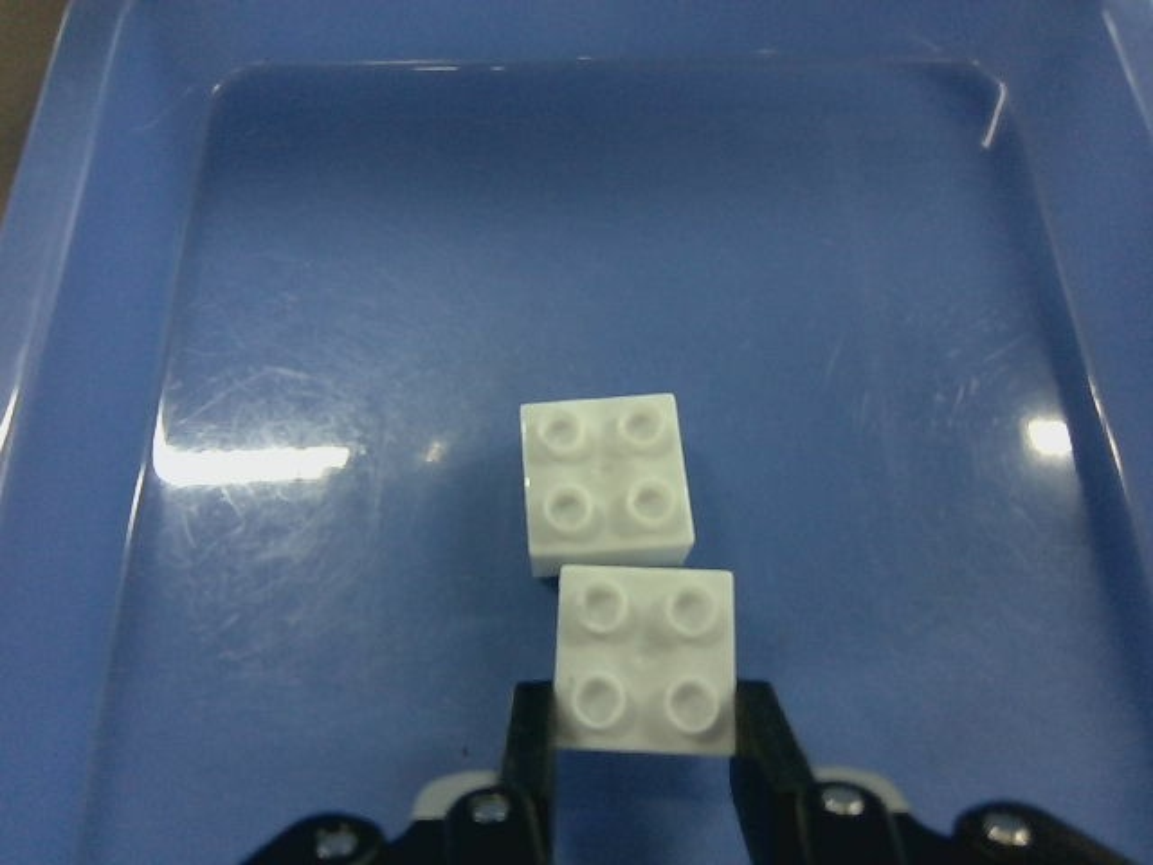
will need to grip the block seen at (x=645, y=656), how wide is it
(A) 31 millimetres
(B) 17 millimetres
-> A
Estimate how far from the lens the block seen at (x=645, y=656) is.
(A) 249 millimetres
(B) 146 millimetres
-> B
